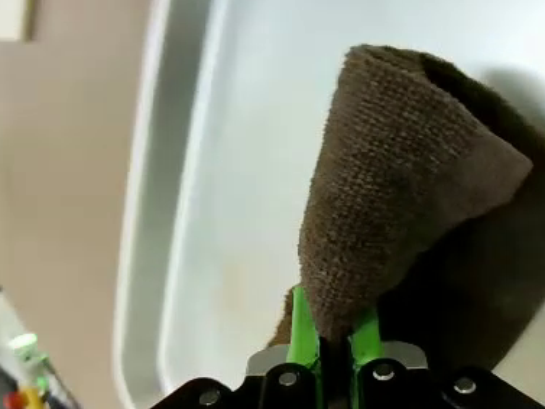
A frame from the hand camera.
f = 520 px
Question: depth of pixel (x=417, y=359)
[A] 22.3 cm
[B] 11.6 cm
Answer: B

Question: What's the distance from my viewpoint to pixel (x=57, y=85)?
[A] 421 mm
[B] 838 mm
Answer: A

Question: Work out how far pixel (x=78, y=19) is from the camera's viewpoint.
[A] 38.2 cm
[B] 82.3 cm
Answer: A

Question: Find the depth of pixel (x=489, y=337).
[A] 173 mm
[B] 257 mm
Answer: A

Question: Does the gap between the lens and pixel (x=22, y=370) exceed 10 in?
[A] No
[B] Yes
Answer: B

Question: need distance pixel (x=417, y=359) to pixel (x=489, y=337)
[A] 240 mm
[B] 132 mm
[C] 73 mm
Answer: C

